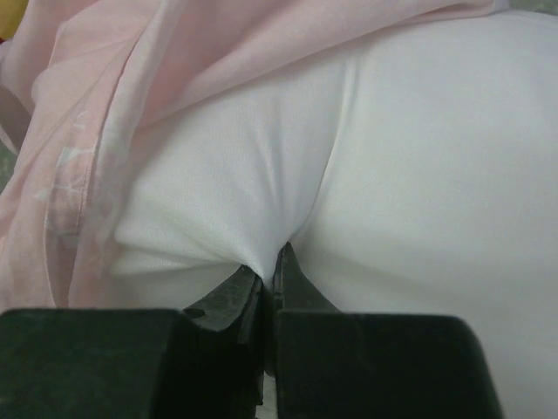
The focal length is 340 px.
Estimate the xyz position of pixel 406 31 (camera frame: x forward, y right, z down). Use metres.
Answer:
(0.180, 0.064, -0.093)

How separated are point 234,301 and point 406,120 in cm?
13.5

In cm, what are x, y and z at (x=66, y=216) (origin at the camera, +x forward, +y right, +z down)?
(13.4, -8.7, 0.3)

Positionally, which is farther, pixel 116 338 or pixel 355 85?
pixel 355 85

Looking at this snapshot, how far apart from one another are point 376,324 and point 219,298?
59 mm

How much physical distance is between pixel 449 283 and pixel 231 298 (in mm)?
119

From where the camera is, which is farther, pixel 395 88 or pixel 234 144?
pixel 395 88

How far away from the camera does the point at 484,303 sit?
15.9cm

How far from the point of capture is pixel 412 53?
179 millimetres

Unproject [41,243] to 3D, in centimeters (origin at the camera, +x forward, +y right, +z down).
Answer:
(13.5, -9.8, 1.4)

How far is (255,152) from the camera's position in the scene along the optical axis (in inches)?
5.93

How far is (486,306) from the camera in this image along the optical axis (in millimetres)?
159

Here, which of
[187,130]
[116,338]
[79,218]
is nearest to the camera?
[116,338]

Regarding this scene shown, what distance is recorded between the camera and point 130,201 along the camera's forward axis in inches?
5.72

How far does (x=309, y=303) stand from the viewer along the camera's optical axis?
0.268 ft

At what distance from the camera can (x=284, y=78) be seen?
0.167m

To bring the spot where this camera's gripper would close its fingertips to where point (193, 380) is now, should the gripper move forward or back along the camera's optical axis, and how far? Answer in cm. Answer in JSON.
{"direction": "back", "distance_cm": 10.9}

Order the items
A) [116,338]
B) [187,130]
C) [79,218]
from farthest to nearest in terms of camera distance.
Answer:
[187,130] → [79,218] → [116,338]

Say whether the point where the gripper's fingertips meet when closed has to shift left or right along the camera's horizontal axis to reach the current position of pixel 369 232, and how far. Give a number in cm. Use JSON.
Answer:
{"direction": "right", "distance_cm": 4.5}

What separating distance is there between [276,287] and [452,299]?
0.107 meters

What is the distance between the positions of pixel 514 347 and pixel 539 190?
0.075 meters

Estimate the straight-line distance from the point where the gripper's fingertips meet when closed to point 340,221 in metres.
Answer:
0.037

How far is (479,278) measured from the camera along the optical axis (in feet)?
0.527

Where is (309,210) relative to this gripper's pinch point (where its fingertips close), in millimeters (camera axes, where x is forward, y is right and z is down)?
(15, 16, -17)

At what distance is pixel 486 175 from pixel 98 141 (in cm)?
17.4

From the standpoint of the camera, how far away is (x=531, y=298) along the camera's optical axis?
158mm

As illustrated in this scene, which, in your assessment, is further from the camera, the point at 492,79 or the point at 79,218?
the point at 492,79
